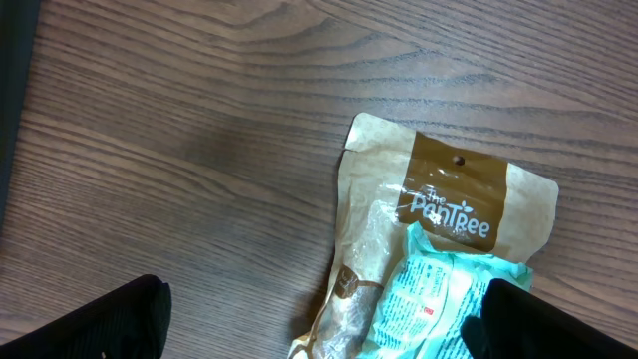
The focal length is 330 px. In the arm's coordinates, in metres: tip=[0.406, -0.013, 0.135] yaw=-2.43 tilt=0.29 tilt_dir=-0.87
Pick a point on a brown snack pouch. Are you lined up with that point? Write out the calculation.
Brown snack pouch: pixel (479, 202)
Where the gripper would land: (318, 194)
Gap right in the picture ≈ 0.106 m
Gap up in the picture ≈ 0.000 m
Picture right, in the arm's axes = (cos(yaw), sin(yaw)) = (cos(-2.43), sin(-2.43)) = (-0.757, -0.653)
Picture up, in the arm's axes = (-sin(yaw), cos(yaw)) = (0.653, -0.757)
Move = gap right * picture right + gap up * picture up = 0.106 * (-0.757, -0.653) + 0.000 * (0.653, -0.757) = (-0.080, -0.069) m
Goal = tip + move = (0.406, -0.013) + (-0.080, -0.069) = (0.326, -0.082) m
Distance to move = sqrt((-0.080)^2 + (-0.069)^2) = 0.106 m
Lined up (within 0.02 m)? 0.106 >= 0.02, so no
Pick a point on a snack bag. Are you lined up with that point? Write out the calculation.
Snack bag: pixel (435, 290)
Where the gripper would land: (318, 194)
Gap right in the picture ≈ 0.069 m
Gap up in the picture ≈ -0.047 m
Picture right, in the arm's axes = (cos(yaw), sin(yaw)) = (cos(-2.43), sin(-2.43)) = (-0.757, -0.653)
Picture up, in the arm's axes = (-sin(yaw), cos(yaw)) = (0.653, -0.757)
Move = gap right * picture right + gap up * picture up = 0.069 * (-0.757, -0.653) + (-0.047) * (0.653, -0.757) = (-0.083, -0.009) m
Goal = tip + move = (0.406, -0.013) + (-0.083, -0.009) = (0.323, -0.022) m
Distance to move = sqrt((-0.083)^2 + (-0.009)^2) = 0.083 m
Lined up (within 0.02 m)? 0.083 >= 0.02, so no
